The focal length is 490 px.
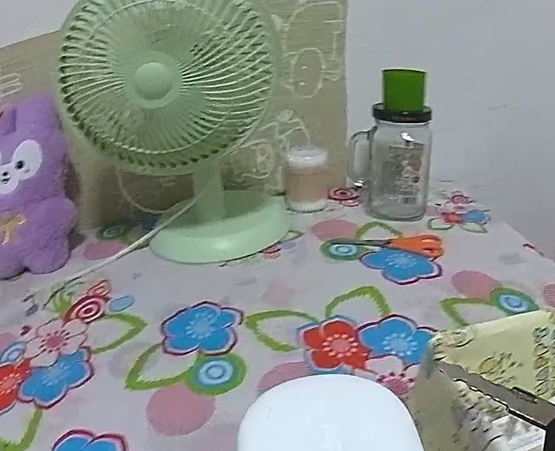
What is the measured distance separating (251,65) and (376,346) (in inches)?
10.52

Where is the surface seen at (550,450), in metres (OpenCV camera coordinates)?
(0.065, 0.050, 0.094)

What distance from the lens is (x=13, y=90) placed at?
0.575 metres

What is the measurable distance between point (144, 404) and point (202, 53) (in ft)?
0.957

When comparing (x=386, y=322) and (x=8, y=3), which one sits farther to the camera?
(x=8, y=3)

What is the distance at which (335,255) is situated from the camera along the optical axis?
0.529 m

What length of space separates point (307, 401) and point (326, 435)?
0.037 ft

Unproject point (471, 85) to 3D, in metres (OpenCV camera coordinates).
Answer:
(0.283, -0.229, 0.694)

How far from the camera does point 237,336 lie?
41.2 cm

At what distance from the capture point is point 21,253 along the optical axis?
54.6cm

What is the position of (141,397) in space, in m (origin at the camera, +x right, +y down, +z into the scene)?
(-0.107, 0.127, 0.350)

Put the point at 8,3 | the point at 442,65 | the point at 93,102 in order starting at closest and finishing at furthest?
1. the point at 93,102
2. the point at 8,3
3. the point at 442,65

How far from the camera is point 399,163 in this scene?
0.575 m

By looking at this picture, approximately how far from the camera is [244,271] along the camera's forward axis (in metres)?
0.511

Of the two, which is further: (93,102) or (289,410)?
(93,102)

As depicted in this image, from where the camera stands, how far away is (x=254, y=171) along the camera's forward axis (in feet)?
2.272

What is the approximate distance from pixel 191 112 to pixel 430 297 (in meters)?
0.278

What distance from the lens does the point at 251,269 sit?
514 millimetres

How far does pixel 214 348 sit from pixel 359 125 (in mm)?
420

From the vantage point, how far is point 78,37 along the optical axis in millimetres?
409

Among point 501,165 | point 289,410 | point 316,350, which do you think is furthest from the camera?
point 501,165

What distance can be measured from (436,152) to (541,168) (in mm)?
214

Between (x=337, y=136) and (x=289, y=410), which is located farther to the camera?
(x=337, y=136)
